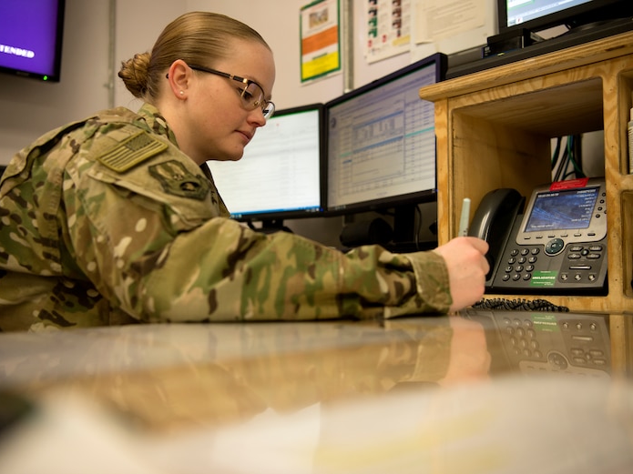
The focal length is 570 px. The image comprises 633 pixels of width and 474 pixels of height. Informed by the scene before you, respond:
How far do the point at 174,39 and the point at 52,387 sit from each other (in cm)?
93

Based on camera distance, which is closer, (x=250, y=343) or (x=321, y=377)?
(x=321, y=377)

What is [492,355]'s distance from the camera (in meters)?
0.42

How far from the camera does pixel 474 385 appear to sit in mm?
304

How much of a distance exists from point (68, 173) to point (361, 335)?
414 mm

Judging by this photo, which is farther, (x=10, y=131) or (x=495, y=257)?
(x=10, y=131)

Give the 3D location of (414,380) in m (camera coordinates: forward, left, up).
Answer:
(0.32, -0.05, -0.08)

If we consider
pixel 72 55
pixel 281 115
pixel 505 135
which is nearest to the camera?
pixel 505 135

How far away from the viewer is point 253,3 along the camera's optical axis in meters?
2.54

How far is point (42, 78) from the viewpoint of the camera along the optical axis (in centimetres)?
229

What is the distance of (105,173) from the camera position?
0.64 m

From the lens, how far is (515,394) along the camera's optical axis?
283mm

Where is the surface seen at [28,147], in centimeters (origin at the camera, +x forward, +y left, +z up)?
(75, 38, 12)

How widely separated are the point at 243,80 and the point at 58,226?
1.59 ft

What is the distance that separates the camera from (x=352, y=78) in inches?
82.0

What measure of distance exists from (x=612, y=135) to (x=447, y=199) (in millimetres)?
320

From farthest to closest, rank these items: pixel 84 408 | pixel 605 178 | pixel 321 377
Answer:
pixel 605 178
pixel 321 377
pixel 84 408

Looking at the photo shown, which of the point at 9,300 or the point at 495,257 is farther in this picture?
the point at 495,257

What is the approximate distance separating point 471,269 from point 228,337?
1.14ft

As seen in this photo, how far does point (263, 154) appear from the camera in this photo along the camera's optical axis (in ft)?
6.81

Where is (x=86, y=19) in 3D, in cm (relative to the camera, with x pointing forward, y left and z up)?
(253, 102, 96)

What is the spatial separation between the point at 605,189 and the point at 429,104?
1.82 ft

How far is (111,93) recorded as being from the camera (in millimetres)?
2580
